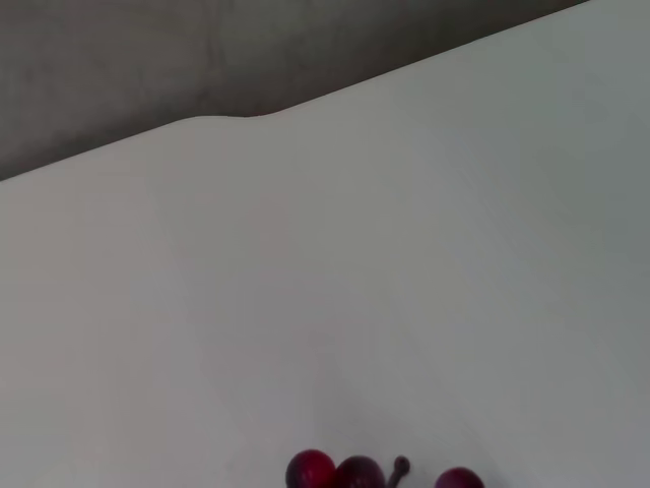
camera range to point (x=323, y=99) (cm): 39
point (x=229, y=141) range from camera (cm): 37
farther target (point (x=254, y=55), point (x=124, y=382)): point (x=254, y=55)
point (x=600, y=352) vs point (x=291, y=144) nearer: point (x=600, y=352)
